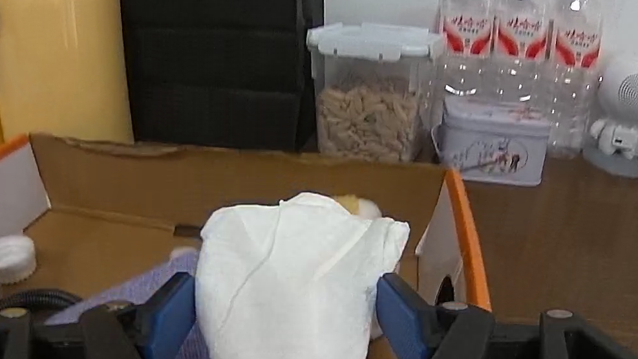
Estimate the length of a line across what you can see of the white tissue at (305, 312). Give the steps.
Real size ≈ 5.2 cm
Edges: (196, 277), (369, 333)
Apparent size = √((369 - 196)² + (333 - 277)²) = 182 px
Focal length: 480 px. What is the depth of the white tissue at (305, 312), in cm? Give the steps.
Depth = focal length × real size / apparent size = 480 × 5.2 / 182 = 13.7 cm
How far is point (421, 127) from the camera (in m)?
0.45
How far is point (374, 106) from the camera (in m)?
0.44
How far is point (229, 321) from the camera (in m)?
0.13
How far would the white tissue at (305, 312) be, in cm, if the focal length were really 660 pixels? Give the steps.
Depth = focal length × real size / apparent size = 660 × 5.2 / 182 = 18.9 cm
